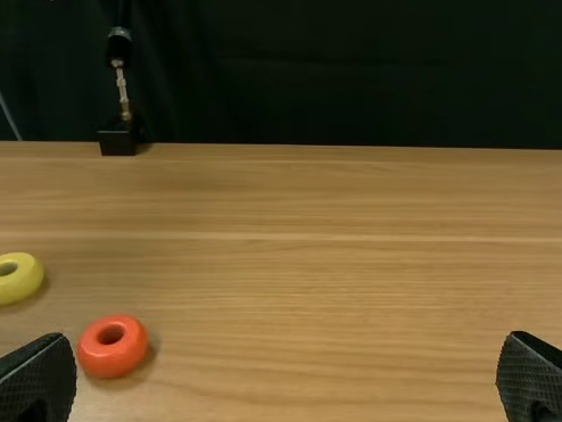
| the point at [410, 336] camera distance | 0.317 m |
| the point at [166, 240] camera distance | 0.417 m |
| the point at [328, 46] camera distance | 0.659 m |
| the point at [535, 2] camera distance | 0.613 m |
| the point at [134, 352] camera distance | 0.283 m |
